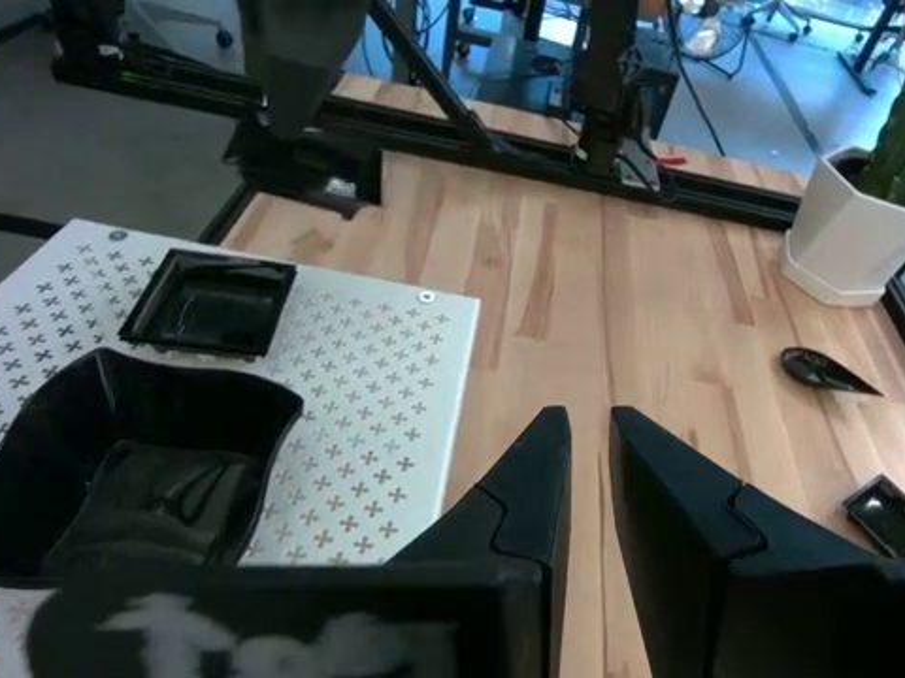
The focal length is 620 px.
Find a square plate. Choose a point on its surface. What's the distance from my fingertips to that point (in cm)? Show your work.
Where the fingertips would meet: pixel (604, 437), depth ≈ 10.9 cm
Square plate: pixel (210, 307), depth ≈ 29.6 cm
Ahead = object depth - fingertip depth = 29.6 - 10.9 = 18.7 cm
Right of the fingertips ≈ -17.3 cm
Down from the fingertips ≈ -3.1 cm
Total distance = sqrt(ahead^2 + right^2 + down^2) = sqrt(18.7^2 + (-17.3)^2 + (-3.1)^2) = 25.7 cm
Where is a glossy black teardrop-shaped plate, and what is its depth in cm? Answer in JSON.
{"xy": [807, 366], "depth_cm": 60.6}
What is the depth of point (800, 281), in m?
0.72
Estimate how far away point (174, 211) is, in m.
1.91
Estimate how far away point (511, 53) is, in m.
2.67
